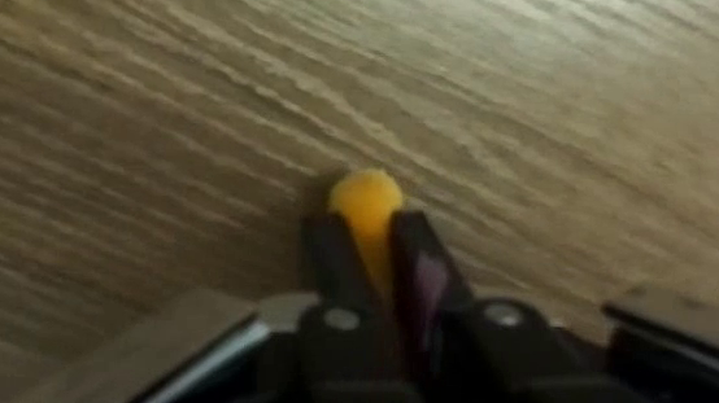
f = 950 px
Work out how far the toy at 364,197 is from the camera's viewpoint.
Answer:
~177 millimeters
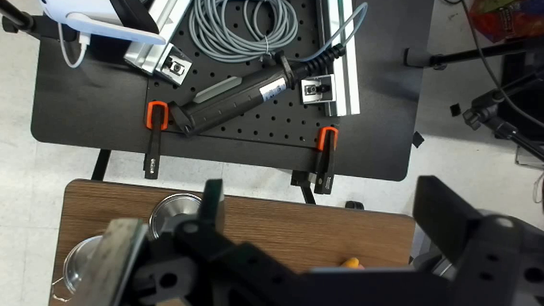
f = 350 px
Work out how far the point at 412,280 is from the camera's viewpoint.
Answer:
~96 millimeters
